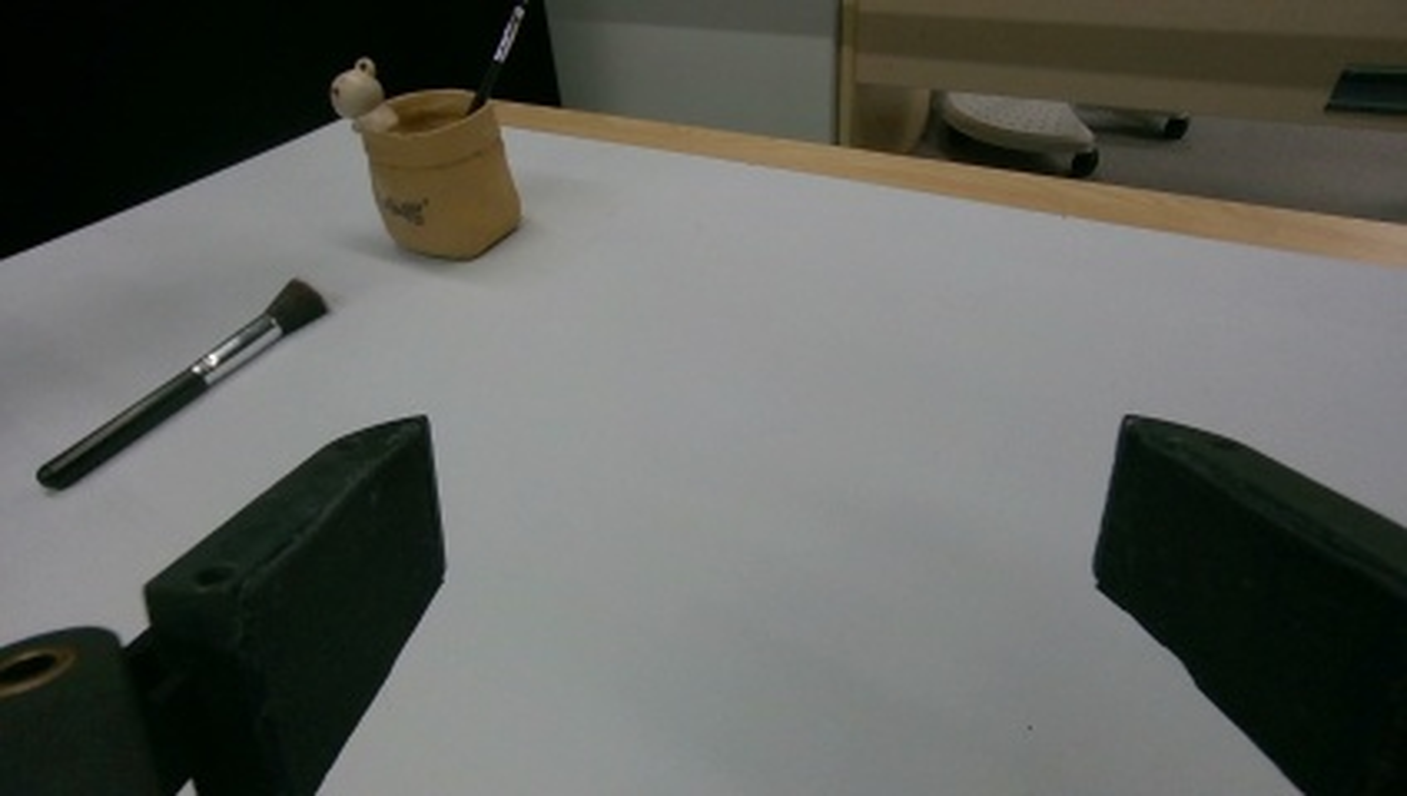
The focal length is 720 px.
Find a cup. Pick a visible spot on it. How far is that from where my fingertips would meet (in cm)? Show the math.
Where the fingertips would meet: pixel (759, 439), depth: about 11.2 cm
Cup: pixel (446, 177), depth: about 39.3 cm
Ahead = object depth - fingertip depth = 39.3 - 11.2 = 28.1 cm
Right of the fingertips: about -14.9 cm
Down from the fingertips: about -12.7 cm
Straight-line distance = sqrt(ahead^2 + right^2 + down^2) = sqrt(28.1^2 + (-14.9)^2 + (-12.7)^2) = 34.2 cm
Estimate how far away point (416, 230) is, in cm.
41.2
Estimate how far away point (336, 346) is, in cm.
36.8
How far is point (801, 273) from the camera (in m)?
0.381
